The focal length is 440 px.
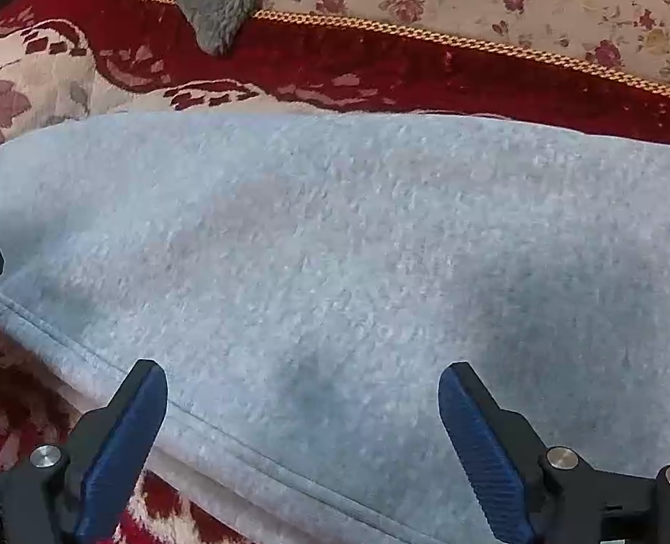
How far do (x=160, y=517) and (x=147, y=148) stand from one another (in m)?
0.216

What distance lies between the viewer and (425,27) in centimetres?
34.9

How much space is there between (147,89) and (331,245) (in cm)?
37.6

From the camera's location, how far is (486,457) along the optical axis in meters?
0.085

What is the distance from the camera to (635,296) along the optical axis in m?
0.153

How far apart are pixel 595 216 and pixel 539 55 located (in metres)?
0.221

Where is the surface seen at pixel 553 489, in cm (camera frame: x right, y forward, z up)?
(4.1, 6.8, -4.1)

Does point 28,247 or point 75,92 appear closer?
point 28,247

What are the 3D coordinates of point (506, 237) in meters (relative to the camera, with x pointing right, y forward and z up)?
(0.074, 0.181, 0.014)

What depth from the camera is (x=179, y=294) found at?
0.686ft

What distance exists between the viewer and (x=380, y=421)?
161mm

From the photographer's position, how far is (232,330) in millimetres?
197

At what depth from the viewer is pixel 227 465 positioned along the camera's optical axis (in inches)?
6.07

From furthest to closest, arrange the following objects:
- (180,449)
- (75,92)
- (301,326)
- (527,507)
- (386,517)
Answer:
(75,92)
(301,326)
(180,449)
(386,517)
(527,507)

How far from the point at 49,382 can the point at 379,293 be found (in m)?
0.204

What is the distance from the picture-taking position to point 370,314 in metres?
0.185

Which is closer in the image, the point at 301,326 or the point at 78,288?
the point at 301,326

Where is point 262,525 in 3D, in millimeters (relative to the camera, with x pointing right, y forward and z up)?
(-27, 153, -101)

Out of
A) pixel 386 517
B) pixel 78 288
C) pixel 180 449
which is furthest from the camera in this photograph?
pixel 78 288

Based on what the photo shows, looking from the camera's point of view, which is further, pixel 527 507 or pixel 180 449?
pixel 180 449

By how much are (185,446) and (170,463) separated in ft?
0.068

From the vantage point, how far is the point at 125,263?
0.216 metres

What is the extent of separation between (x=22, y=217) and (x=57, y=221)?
0.088 feet
